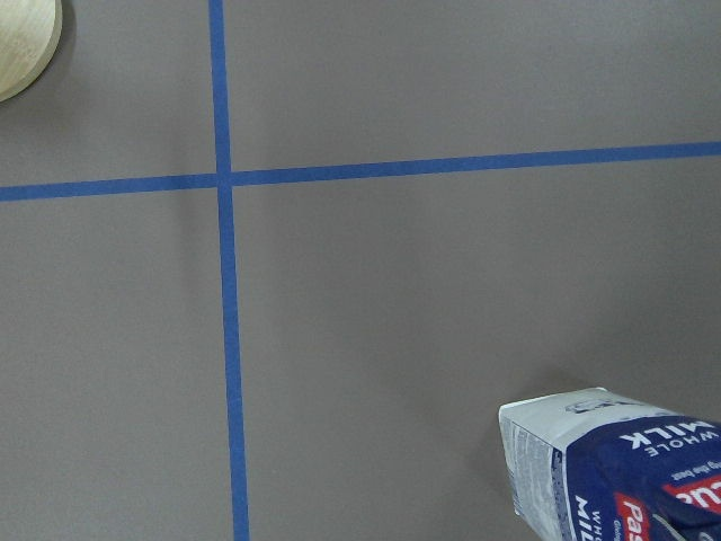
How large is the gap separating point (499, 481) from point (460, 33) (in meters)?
0.308

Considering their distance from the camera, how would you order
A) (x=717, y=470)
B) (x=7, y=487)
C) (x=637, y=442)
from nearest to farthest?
(x=717, y=470)
(x=637, y=442)
(x=7, y=487)

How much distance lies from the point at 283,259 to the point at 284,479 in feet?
0.471

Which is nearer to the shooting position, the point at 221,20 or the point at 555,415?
the point at 555,415

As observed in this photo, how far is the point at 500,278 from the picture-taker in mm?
354

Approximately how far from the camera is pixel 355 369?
34.7 centimetres

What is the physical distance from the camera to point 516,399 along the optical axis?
13.67 inches

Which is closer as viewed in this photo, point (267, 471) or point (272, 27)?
point (267, 471)

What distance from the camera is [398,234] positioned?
356mm

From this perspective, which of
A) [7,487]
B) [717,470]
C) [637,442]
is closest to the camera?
[717,470]

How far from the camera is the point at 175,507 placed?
1.105ft

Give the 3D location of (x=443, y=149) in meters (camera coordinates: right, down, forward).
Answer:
(0.057, -0.086, 0.362)

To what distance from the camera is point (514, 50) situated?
369 mm

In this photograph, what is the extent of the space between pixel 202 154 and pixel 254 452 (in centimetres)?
20.2

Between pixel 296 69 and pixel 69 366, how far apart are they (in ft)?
0.827

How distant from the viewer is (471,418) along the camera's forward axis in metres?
0.346

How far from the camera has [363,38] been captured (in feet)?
1.207

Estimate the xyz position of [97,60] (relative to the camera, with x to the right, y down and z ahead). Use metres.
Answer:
(-0.183, -0.148, 0.363)

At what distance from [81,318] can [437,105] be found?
280mm

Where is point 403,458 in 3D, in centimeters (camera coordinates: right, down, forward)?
(2.8, 12.1, 34.2)

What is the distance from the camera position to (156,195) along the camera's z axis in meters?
0.355

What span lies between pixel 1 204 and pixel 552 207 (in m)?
0.374
